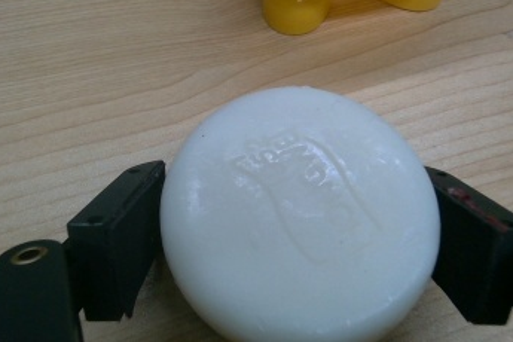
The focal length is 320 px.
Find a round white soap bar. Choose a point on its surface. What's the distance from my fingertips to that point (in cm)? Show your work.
Where the fingertips would meet: at (280, 182), depth: about 11.2 cm
Round white soap bar: at (301, 219), depth: about 6.7 cm
Forward = object depth - fingertip depth = 6.7 - 11.2 = -4.5 cm
Right of the fingertips: about 0.0 cm
Down from the fingertips: about 0.5 cm
Total distance = sqrt(forward^2 + right^2 + down^2) = sqrt((-4.5)^2 + 0.0^2 + 0.5^2) = 4.5 cm
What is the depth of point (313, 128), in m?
0.07
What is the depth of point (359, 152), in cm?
7.2
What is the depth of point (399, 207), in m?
0.07
